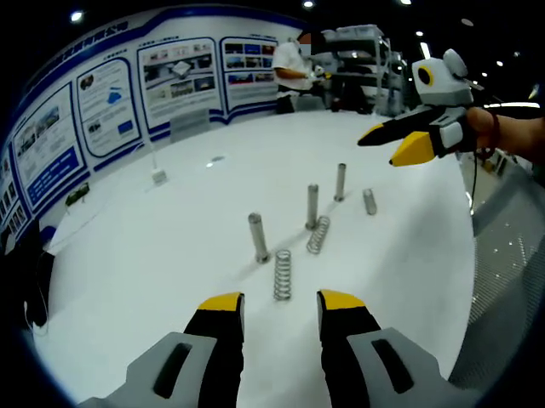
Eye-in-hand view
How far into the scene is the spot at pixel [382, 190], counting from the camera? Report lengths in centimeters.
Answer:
approximately 28.4 cm
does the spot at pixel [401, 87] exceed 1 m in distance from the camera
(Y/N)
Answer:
Y
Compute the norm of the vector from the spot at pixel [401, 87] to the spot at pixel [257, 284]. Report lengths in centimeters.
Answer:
approximately 376.3 cm
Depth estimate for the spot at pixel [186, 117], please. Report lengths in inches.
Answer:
approximately 56.6 in
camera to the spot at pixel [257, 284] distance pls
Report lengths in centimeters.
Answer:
approximately 16.5 cm
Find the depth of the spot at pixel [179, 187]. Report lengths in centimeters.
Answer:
approximately 36.0 cm
